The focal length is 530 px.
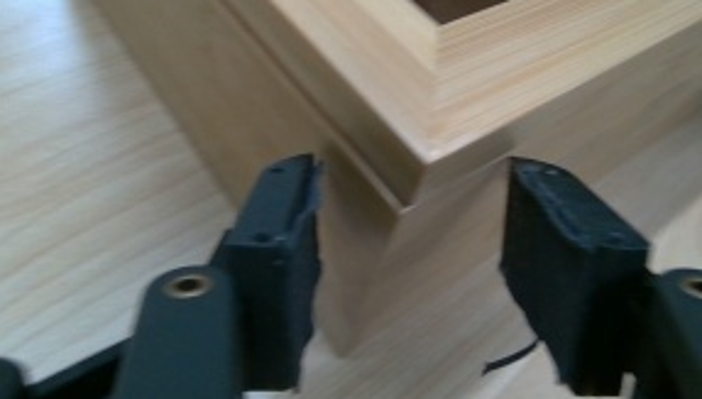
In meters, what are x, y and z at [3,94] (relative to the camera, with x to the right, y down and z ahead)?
(-0.120, -0.036, 0.183)

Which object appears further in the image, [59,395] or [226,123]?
[226,123]

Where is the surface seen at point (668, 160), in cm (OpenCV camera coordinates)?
(13.2, -1.6, 21.7)

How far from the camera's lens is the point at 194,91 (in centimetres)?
15.7

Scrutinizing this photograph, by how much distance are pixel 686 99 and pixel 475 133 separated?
0.488 feet

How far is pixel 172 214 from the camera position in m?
0.17

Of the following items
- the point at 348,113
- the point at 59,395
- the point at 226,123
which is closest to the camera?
the point at 59,395

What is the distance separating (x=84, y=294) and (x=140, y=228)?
0.081 ft

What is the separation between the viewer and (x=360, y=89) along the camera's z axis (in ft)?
0.29

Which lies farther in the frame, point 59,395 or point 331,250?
point 331,250

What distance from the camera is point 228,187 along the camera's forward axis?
6.59 inches

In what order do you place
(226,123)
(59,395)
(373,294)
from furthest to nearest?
(226,123), (373,294), (59,395)

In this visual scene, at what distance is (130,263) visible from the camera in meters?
0.16

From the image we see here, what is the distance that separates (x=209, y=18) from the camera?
0.12 m

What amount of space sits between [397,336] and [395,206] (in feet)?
0.25

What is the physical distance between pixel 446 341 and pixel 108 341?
94mm

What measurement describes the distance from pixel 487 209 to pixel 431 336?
5.8cm

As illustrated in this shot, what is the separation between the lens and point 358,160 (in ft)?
0.30

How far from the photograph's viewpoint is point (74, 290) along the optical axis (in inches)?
5.87

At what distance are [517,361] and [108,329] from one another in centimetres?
11.7

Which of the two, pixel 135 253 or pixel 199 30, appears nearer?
pixel 199 30

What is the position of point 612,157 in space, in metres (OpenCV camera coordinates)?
(0.091, -0.014, 0.182)

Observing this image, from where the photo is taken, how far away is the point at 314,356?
14.9 centimetres
